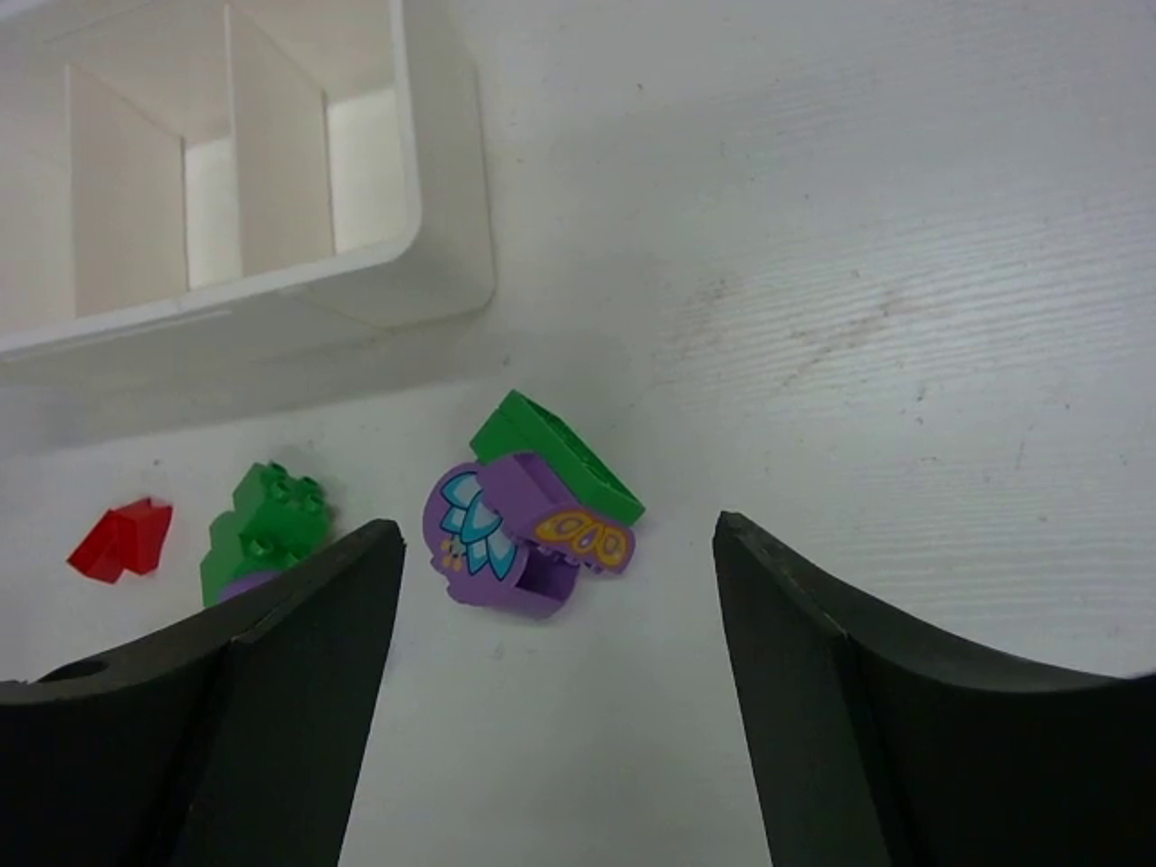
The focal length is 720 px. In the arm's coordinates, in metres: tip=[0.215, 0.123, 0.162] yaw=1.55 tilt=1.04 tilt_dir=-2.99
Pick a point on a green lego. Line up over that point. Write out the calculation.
Green lego: pixel (519, 425)
Going straight down, the gripper lands at: (676, 532)
Error right in the picture ≈ -0.051 m
Error up in the picture ≈ 0.041 m
Picture right, in the arm's axes = (cos(yaw), sin(yaw)) = (cos(1.55), sin(1.55)) = (0.021, 1.000)
Picture up, in the arm's axes = (-sin(yaw), cos(yaw)) = (-1.000, 0.021)
Move = error right × picture right + error up × picture up = -0.051 × (0.021, 1.000) + 0.041 × (-1.000, 0.021) = (-0.042, -0.050) m
Target = tip + move = (0.215, 0.123) + (-0.042, -0.050) = (0.173, 0.073) m
Length of the move = √((-0.042)² + (-0.050)²) = 0.065 m
Already lined up (within 0.02 m)? 0.065 ≥ 0.02, so no
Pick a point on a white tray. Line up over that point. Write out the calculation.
White tray: pixel (242, 181)
Going straight down, the gripper lands at: (676, 532)
Error right in the picture ≈ -0.151 m
Error up in the picture ≈ 0.137 m
Picture right, in the arm's axes = (cos(yaw), sin(yaw)) = (cos(1.55), sin(1.55)) = (0.021, 1.000)
Picture up, in the arm's axes = (-sin(yaw), cos(yaw)) = (-1.000, 0.021)
Move = error right × picture right + error up × picture up = -0.151 × (0.021, 1.000) + 0.137 × (-1.000, 0.021) = (-0.140, -0.148) m
Target = tip + move = (0.215, 0.123) + (-0.140, -0.148) = (0.075, -0.025) m
Length of the move = √((-0.140)² + (-0.148)²) = 0.204 m
Already lined up (within 0.02 m)? 0.204 ≥ 0.02, so no
